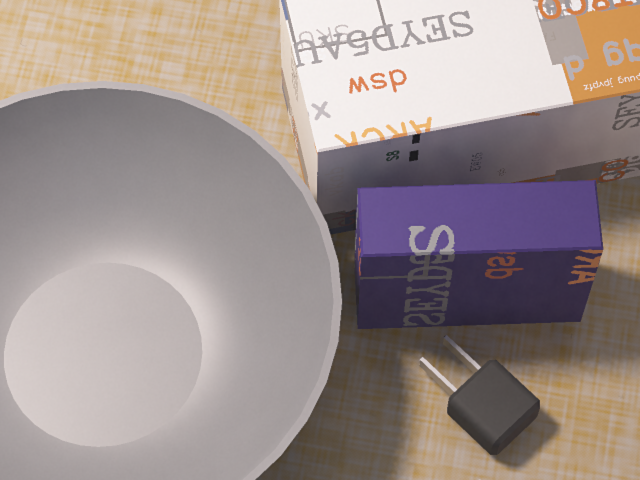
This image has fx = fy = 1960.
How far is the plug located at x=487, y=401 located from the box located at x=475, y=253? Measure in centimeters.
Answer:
Approximately 6.2 centimetres.
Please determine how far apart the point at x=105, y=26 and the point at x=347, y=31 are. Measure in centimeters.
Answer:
Approximately 13.0 centimetres.
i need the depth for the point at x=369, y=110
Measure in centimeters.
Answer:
Approximately 70.5 centimetres.
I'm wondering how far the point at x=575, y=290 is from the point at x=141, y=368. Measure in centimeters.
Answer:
Approximately 16.4 centimetres.
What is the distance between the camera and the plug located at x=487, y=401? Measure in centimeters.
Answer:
Approximately 71.7 centimetres.
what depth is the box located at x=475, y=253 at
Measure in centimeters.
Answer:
Approximately 68.8 centimetres.
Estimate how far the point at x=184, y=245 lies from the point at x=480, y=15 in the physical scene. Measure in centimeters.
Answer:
Approximately 14.3 centimetres.
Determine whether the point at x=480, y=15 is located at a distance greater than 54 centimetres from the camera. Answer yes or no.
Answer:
Yes.
